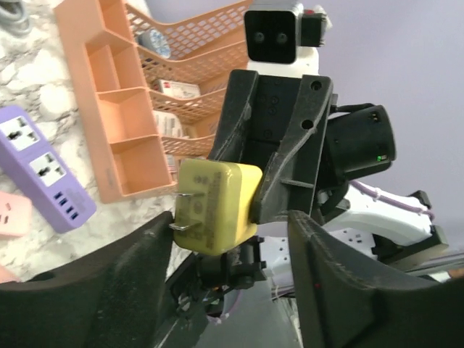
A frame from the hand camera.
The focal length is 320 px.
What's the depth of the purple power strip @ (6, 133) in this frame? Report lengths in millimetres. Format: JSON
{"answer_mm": 342}
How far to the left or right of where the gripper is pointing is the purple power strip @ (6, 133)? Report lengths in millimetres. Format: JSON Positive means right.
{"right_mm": -254}
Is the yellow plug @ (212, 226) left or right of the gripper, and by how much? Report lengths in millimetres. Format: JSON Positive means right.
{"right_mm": -8}
